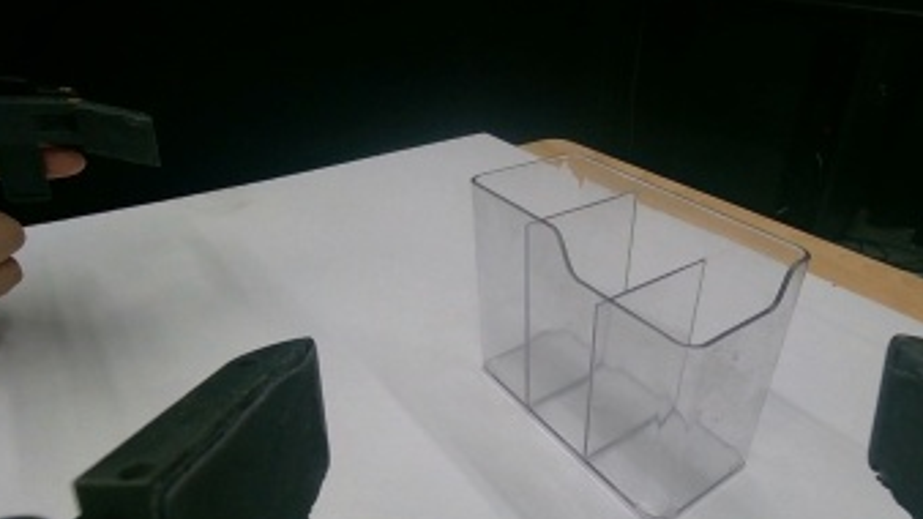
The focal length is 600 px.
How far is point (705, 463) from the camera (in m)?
0.228
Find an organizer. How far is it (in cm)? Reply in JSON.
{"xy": [613, 263], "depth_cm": 27.4}
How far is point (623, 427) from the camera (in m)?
0.224
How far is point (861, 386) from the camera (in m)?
0.306
